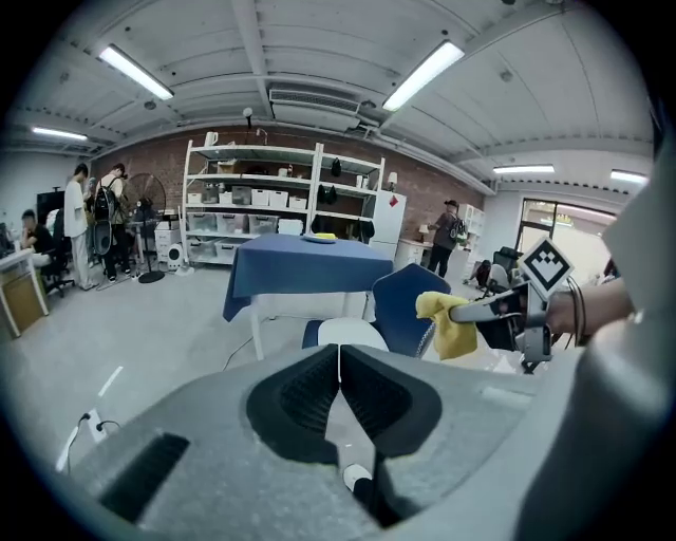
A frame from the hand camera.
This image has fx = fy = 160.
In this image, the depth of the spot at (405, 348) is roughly 57 centimetres.
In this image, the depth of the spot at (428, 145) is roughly 292 centimetres.
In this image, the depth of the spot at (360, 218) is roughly 250 centimetres.
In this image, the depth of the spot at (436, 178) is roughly 336 centimetres.
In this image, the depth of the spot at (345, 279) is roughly 82 centimetres.
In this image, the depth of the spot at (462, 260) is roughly 349 centimetres.
